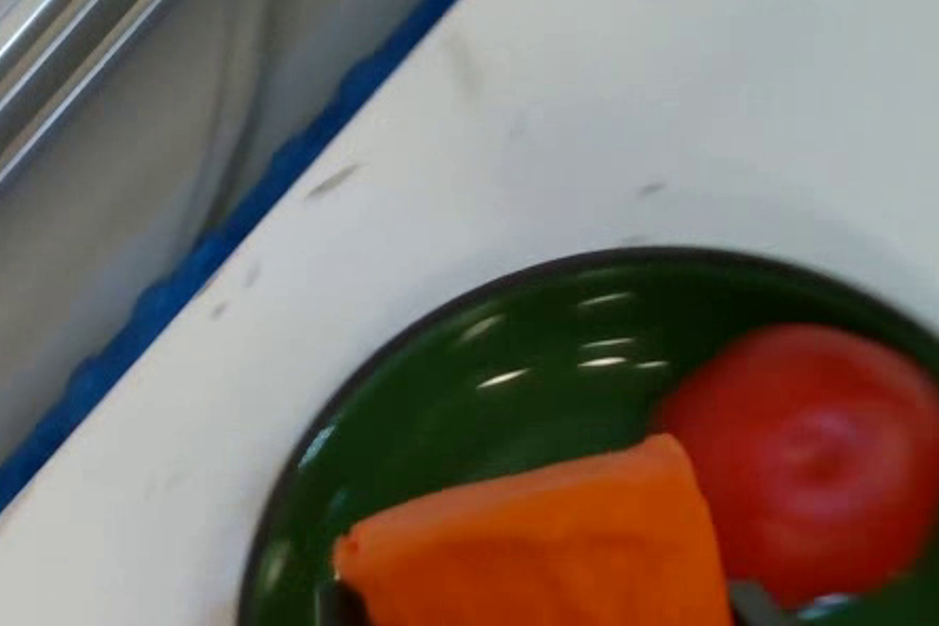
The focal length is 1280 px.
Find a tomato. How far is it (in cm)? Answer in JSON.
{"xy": [815, 453], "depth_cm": 30.5}
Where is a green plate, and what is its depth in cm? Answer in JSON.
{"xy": [369, 468], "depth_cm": 38.0}
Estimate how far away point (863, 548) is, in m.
0.308
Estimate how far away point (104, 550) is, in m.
0.414
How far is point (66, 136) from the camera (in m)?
0.589
